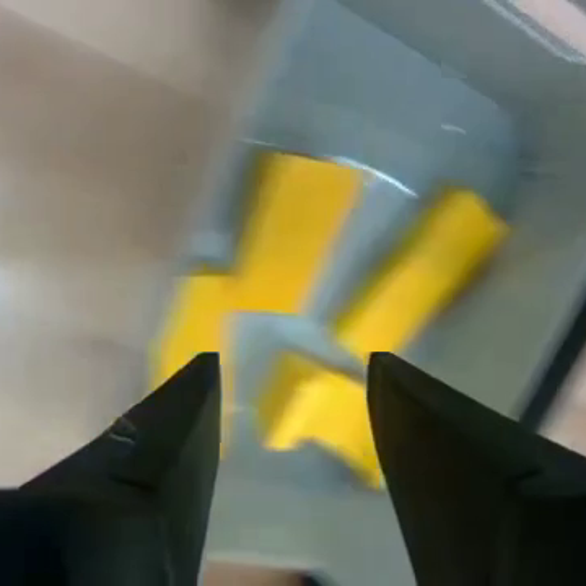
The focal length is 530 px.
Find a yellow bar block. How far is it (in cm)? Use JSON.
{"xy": [308, 188], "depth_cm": 18.5}
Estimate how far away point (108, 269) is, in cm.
18.9
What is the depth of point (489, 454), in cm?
6.6
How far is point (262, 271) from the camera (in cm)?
19.1
